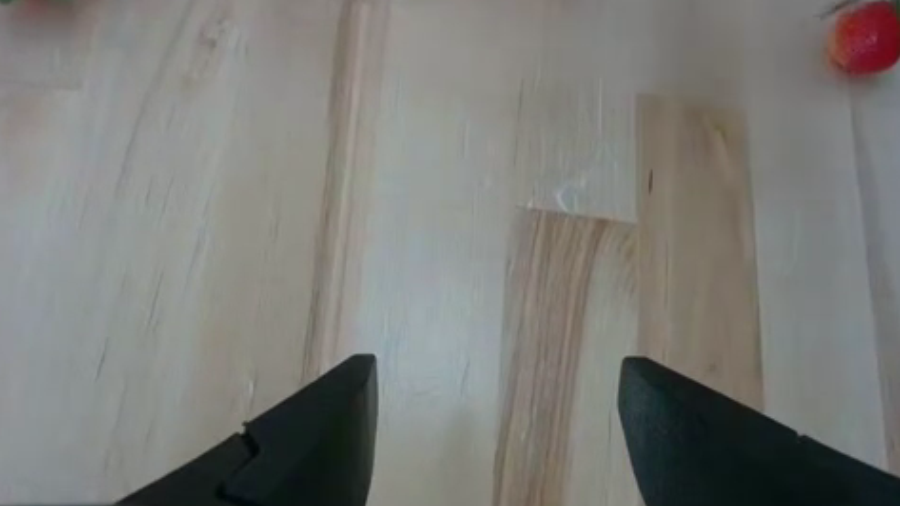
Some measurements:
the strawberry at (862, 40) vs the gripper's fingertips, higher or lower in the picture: higher
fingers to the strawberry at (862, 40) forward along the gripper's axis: 15 cm
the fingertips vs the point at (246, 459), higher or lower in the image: higher
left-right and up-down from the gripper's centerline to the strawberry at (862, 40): 14 cm to the right and 6 cm up
